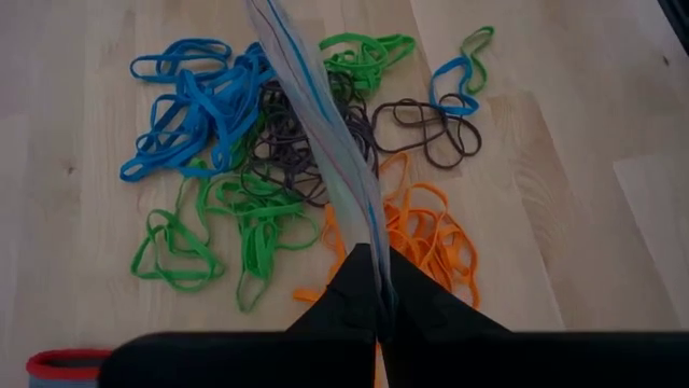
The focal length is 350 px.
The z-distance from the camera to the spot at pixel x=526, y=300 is 26 cm.
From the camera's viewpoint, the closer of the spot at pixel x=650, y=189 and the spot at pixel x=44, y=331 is the spot at pixel x=44, y=331.
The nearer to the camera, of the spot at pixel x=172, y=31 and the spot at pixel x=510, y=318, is the spot at pixel x=510, y=318.
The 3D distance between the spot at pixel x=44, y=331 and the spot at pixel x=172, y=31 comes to 26 cm.
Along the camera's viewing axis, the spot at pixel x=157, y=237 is 26 cm out.
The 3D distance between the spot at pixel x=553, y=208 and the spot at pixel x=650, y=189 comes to 9 cm.
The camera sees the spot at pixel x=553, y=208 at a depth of 28 cm.
